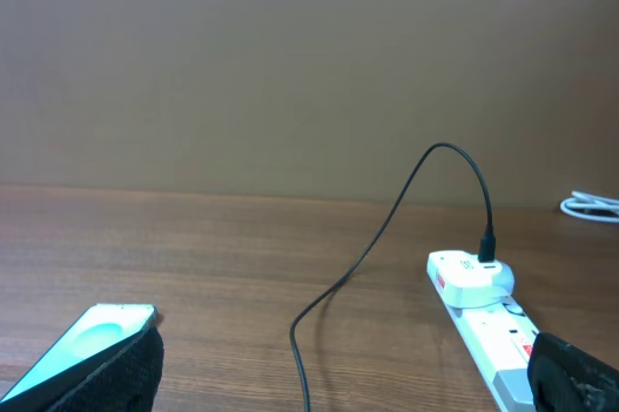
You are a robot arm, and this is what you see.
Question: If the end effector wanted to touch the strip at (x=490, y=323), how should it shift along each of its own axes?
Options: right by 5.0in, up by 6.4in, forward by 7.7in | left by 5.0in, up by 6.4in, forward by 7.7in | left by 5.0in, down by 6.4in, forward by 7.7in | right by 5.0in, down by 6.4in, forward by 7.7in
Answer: right by 5.0in, down by 6.4in, forward by 7.7in

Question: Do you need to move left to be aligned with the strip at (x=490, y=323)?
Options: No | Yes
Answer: No

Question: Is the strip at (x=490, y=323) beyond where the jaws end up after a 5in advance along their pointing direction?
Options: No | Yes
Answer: Yes

